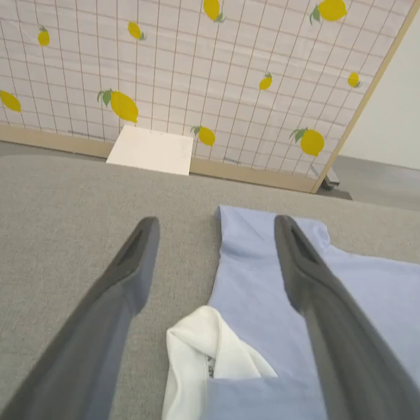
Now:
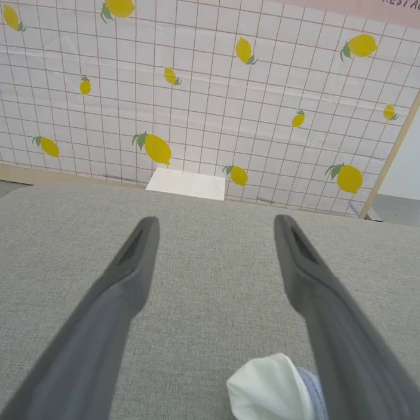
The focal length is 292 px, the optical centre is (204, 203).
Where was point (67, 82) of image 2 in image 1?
[23, 32]
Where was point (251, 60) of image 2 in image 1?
[219, 17]
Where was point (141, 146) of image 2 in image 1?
[107, 103]
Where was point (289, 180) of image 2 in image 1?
[255, 141]
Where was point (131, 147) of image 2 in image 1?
[97, 103]
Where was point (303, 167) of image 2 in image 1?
[269, 130]
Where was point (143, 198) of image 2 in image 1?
[104, 175]
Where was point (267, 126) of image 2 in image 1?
[235, 88]
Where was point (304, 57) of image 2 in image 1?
[274, 18]
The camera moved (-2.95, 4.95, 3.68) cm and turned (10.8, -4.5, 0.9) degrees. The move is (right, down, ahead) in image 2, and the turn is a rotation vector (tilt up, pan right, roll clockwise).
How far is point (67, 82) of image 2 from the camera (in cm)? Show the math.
Match in image 1: (23, 32)
Lens distortion: too large to triangulate
Estimated depth ≈ 80.4 cm
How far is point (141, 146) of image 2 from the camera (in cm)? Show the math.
Match in image 1: (107, 103)
Lens distortion: small
Corrected for the turn = (107, 103) rotated by (-10.8, 4.5, -0.9) degrees = (134, 164)
Disparity in y = 164 − 146 = 18 px
Pixels from centre = 164 − 203 = -39 px
Depth = (focal length × move down − pixels from centre × move ahead) ÷ disparity = (292 × 4.95 − (-39) × 3.68) ÷ 18 = (1445.4 − (-143.52)) ÷ 18 = 1588.92 ÷ 18 = 88.3 cm
